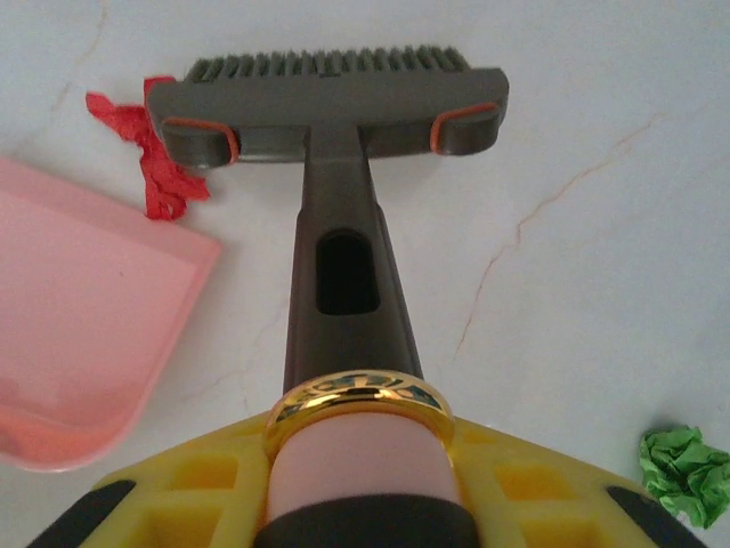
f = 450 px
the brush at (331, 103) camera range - 6.1 inches
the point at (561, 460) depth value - 2.8 inches
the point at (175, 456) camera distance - 2.8 inches
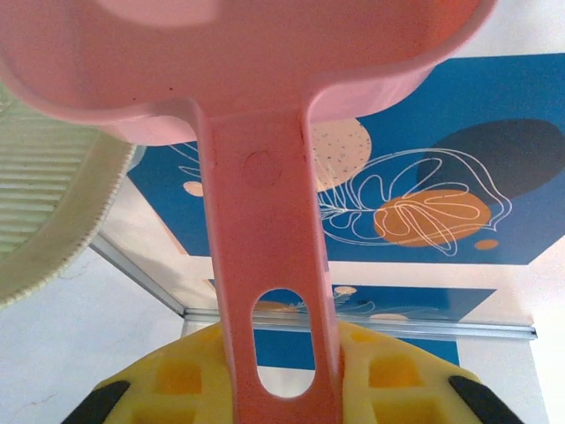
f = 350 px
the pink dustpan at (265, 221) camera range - 3.1 inches
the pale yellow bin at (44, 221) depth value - 6.0 inches
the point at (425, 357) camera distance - 2.7 inches
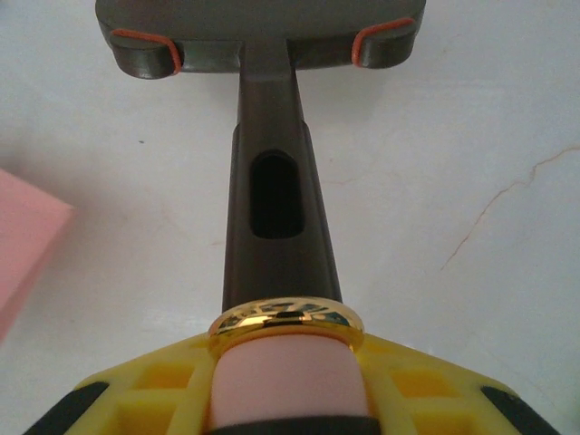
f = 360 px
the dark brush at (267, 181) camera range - 3.3 inches
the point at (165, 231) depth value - 10.1 inches
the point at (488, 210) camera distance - 8.9 inches
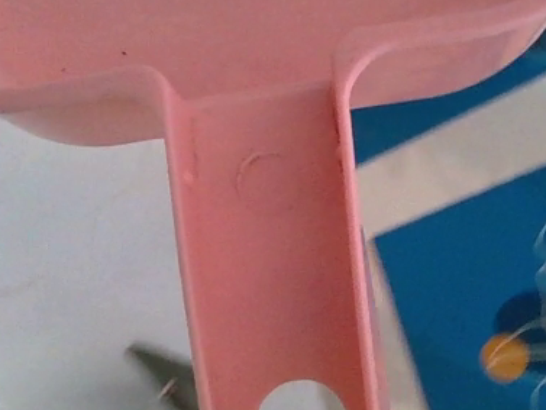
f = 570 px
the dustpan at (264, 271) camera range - 3.2 inches
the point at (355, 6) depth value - 4.8 inches
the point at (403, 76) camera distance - 3.6 inches
